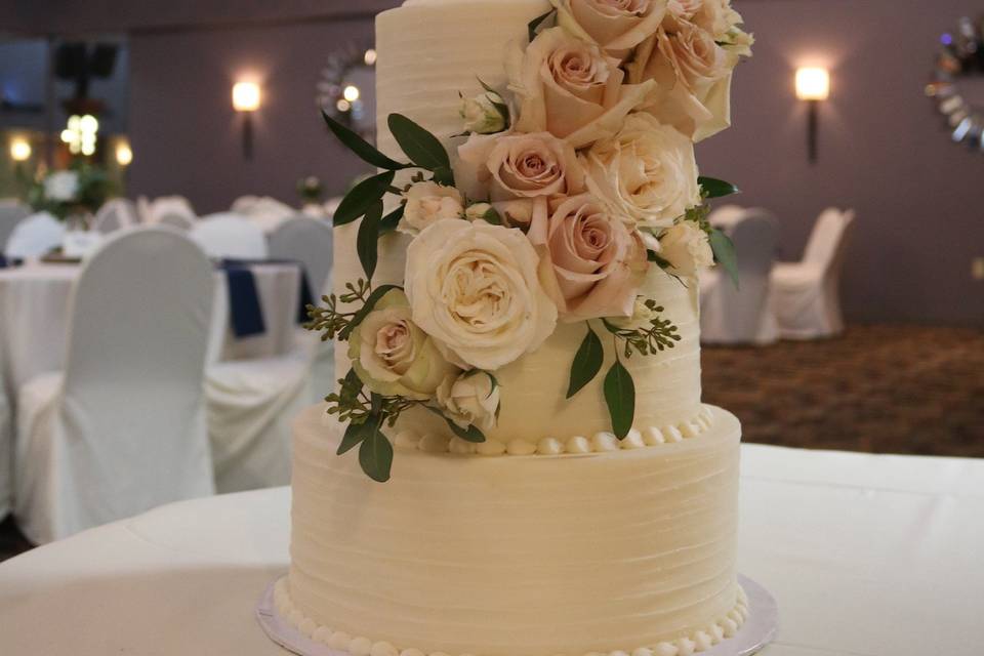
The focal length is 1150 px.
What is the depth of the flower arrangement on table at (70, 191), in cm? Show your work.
Endpoints: (29, 202), (113, 182)
Physical size ≈ 34.1 cm
Size in pixels = √((113 − 29)² + (202 − 182)²) = 86 px
Depth = focal length × physical size / size in pixels = 1150 × 34.1 / 86 = 456.0 cm
